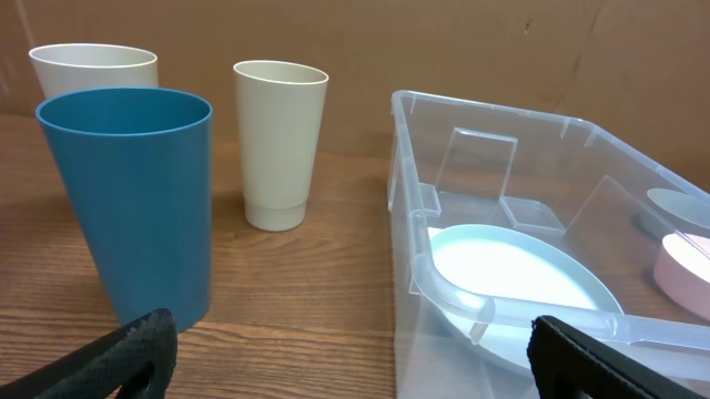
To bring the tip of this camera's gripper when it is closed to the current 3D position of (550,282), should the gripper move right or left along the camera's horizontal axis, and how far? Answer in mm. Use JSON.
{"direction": "right", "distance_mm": 191}

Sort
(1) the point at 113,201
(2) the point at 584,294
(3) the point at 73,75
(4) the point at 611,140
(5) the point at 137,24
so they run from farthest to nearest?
1. (5) the point at 137,24
2. (4) the point at 611,140
3. (2) the point at 584,294
4. (3) the point at 73,75
5. (1) the point at 113,201

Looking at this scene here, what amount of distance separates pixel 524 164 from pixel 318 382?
16.08 inches

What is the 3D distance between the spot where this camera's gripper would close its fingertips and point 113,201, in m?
0.17

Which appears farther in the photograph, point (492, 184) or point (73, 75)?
point (492, 184)

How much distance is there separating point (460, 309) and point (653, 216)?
338 millimetres

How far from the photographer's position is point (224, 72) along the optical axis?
0.54 meters

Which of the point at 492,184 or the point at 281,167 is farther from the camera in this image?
the point at 492,184

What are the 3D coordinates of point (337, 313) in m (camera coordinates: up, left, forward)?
(-0.097, 0.016, 0.312)

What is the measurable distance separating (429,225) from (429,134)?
127mm

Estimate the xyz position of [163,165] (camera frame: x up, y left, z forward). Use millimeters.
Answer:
(19, 105, 195)

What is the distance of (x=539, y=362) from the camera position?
0.298 feet

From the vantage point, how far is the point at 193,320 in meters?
0.28

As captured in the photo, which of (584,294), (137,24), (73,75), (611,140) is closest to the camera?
(73,75)

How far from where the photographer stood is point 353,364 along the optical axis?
271 mm

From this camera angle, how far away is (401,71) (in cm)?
55.1

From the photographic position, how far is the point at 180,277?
0.25 m

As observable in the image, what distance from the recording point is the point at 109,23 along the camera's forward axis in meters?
0.50

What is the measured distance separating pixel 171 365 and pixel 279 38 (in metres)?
0.51

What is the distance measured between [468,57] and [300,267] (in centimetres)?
40.8

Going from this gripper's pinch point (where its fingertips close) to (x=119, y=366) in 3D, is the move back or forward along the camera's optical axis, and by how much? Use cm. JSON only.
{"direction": "back", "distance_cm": 2.3}

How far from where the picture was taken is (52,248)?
32.9cm

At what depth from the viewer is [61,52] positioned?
0.31 m

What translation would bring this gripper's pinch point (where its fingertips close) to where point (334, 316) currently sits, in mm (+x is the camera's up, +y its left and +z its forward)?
(-65, 18, 212)

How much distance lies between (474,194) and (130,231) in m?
0.44

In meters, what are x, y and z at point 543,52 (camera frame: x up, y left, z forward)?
(0.225, -0.284, 0.543)
